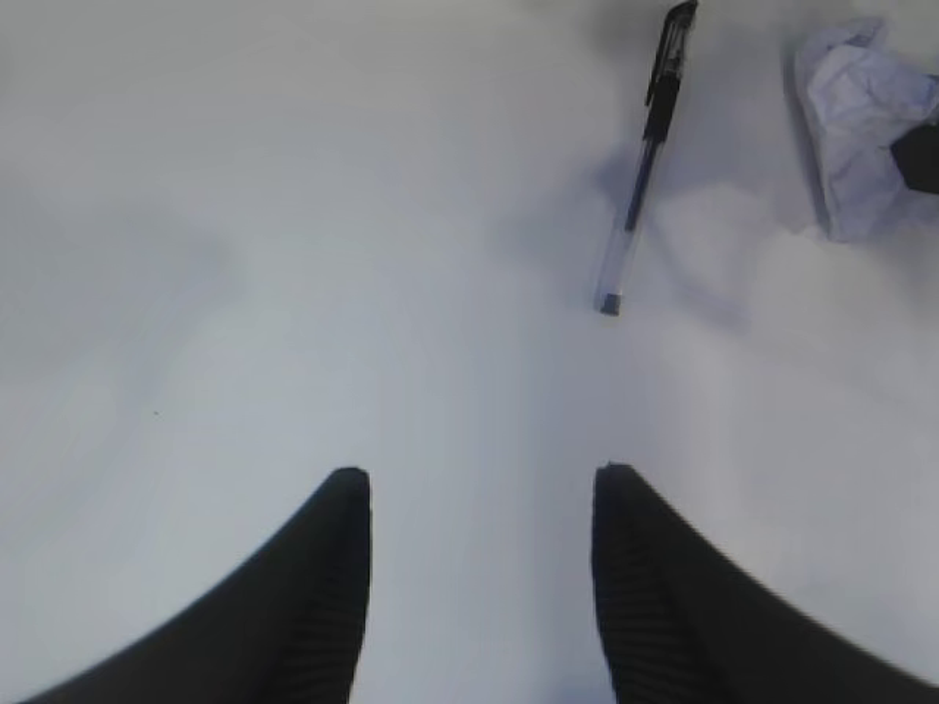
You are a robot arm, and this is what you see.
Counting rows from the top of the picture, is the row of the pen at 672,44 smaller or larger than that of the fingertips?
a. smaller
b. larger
a. smaller

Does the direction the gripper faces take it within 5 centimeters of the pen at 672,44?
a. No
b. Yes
a. No

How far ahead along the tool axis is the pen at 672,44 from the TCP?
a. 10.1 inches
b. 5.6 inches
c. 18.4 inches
a. 10.1 inches

